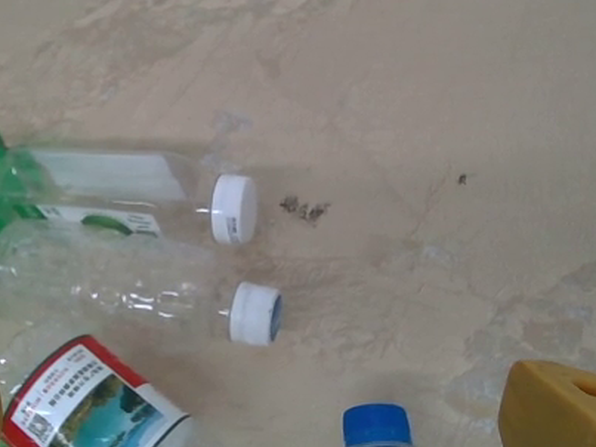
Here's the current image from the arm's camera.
does the red-labelled bottle at column 93, row 418 fall within 40 cm of gripper tips
Yes or no?
=> yes
